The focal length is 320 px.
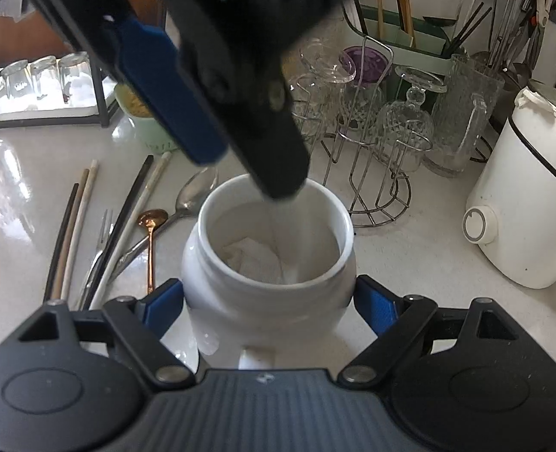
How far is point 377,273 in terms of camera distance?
277mm

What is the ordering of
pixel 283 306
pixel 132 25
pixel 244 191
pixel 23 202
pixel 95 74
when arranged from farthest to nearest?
pixel 95 74
pixel 23 202
pixel 244 191
pixel 283 306
pixel 132 25

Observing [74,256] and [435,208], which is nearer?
[74,256]

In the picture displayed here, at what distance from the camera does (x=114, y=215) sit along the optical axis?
0.285 m

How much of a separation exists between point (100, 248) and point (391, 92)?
0.341 meters

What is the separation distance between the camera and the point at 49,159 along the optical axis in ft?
1.083

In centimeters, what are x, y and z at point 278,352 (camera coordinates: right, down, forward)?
(0.0, 5.0, 11.8)

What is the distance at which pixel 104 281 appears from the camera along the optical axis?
230 millimetres

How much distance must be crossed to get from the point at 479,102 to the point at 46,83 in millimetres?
625

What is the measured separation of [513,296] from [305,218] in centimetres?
28.3

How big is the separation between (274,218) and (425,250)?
0.218 m

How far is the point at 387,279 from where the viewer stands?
274mm

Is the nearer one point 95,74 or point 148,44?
point 148,44

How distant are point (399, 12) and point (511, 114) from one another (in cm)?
21.6

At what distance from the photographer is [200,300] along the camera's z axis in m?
0.116

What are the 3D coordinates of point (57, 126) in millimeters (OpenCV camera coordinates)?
(-334, -147, 380)

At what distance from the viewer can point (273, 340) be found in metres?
0.115

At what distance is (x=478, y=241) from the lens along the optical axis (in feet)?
0.935

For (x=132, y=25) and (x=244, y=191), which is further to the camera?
(x=244, y=191)

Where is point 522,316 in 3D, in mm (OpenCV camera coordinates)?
(258, 99, 252)

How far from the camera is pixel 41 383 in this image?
0.045 m

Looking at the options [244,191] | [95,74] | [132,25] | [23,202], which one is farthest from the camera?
[95,74]

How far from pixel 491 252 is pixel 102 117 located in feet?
1.686
